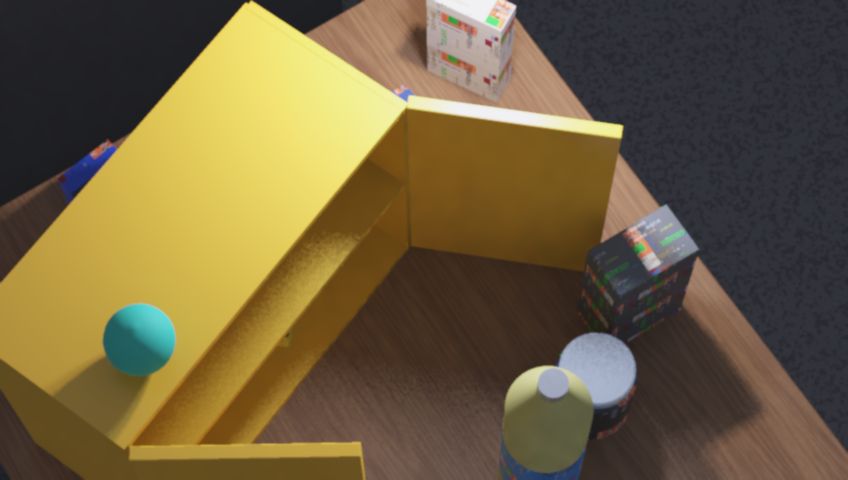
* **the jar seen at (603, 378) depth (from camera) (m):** 2.1
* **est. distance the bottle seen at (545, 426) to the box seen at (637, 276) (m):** 0.2
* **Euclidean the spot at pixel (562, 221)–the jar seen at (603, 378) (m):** 0.2
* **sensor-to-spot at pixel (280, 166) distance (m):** 1.9
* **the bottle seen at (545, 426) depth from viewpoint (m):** 1.9
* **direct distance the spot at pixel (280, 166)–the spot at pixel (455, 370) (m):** 0.4
